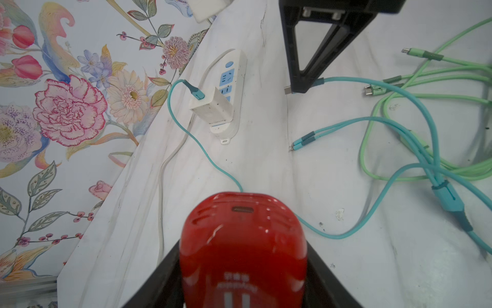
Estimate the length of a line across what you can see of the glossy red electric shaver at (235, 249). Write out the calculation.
True size ≈ 5.2 cm
Edges: (179, 249), (307, 249)
Size in the image = 307 - 179 = 128 px
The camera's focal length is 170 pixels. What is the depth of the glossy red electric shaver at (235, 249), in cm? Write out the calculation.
Depth = focal length · true size / size in the image = 170 · 5.2 / 128 = 6.9 cm
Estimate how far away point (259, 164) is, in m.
0.276
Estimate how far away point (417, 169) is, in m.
0.178
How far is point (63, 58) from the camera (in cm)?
38.4
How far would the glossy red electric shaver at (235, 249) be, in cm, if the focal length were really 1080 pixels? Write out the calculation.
Depth = focal length · true size / size in the image = 1080 · 5.2 / 128 = 43.9 cm
